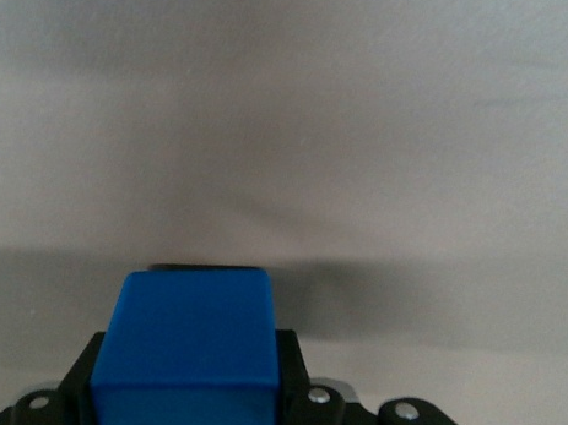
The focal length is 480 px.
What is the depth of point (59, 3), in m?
0.133
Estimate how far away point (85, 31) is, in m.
0.136
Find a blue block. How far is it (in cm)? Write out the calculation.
Location: (185, 379)
Opposite edges: (95, 370), (277, 370)
Apparent size = 277 - 95 = 182 px
True size: about 4.7 cm
Distance from the camera = focal length * true size / apparent size = 480 * 4.7 / 182 = 12.4 cm
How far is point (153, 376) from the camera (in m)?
0.121
